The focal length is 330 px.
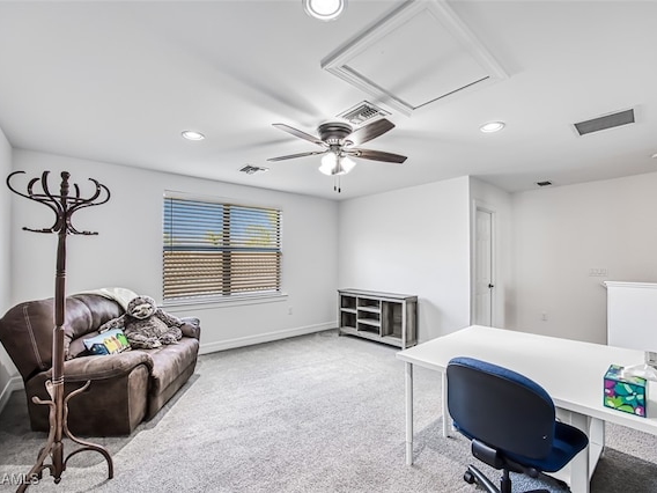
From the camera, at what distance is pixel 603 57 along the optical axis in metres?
1.67

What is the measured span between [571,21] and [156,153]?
3.40m

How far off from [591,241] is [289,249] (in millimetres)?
4333

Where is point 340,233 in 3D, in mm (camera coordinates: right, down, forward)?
(227, -246, 6124)

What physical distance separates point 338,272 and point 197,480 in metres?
4.41

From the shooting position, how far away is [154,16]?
1.41 m

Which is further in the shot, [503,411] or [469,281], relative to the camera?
[469,281]

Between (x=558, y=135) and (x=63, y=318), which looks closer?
(x=63, y=318)

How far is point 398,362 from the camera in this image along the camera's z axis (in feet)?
13.2

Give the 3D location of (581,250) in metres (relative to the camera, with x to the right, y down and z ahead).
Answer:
(3.51, 0.06, 4.53)

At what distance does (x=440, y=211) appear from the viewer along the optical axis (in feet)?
15.0

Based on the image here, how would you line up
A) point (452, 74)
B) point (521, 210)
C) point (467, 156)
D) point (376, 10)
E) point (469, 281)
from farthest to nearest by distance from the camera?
1. point (521, 210)
2. point (469, 281)
3. point (467, 156)
4. point (452, 74)
5. point (376, 10)

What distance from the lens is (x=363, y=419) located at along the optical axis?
2.63m

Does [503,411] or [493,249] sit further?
[493,249]

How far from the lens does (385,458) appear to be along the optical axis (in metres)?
2.12

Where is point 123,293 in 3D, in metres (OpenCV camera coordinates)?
(-2.21, 0.51, 3.53)

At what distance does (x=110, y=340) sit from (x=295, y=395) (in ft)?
5.54

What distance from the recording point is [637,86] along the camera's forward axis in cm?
195

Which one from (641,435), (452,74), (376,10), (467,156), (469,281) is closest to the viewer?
(376,10)

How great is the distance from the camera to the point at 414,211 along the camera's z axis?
4.90 m

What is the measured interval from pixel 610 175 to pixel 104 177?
20.0ft

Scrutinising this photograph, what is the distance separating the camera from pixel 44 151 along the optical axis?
3.29 meters

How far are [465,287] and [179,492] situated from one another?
12.0 feet
